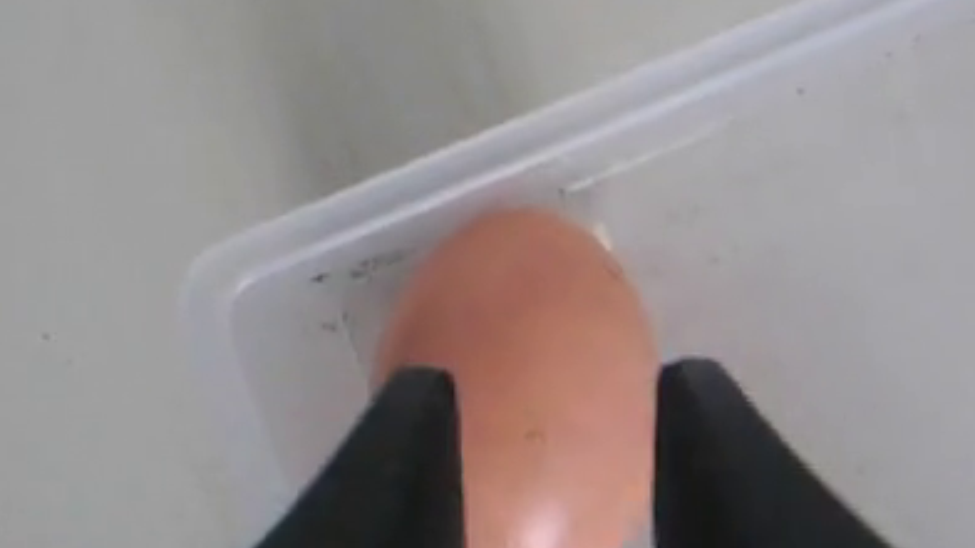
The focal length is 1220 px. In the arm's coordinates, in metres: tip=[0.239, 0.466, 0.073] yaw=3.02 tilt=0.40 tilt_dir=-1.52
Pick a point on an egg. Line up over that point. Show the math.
Egg: at (519, 306)
Going straight down, the gripper lands at: (565, 391)
Offset right in the picture ≈ -0.007 m
Offset up in the picture ≈ 0.010 m
Picture right, in the arm's axes = (cos(yaw), sin(yaw)) = (cos(3.02), sin(3.02)) = (-0.993, 0.121)
Picture up, in the arm's axes = (-sin(yaw), cos(yaw)) = (-0.121, -0.993)
Move = offset right · picture right + offset up · picture up = -0.007 · (-0.993, 0.121) + 0.010 · (-0.121, -0.993) = (0.006, -0.011) m
New position = tip + move = (0.239, 0.466) + (0.006, -0.011) = (0.245, 0.455) m
Distance to move = √(0.006² + (-0.011)²) = 0.013 m
Lined up to begin with (within 0.02 m)? 0.013 < 0.02, so yes
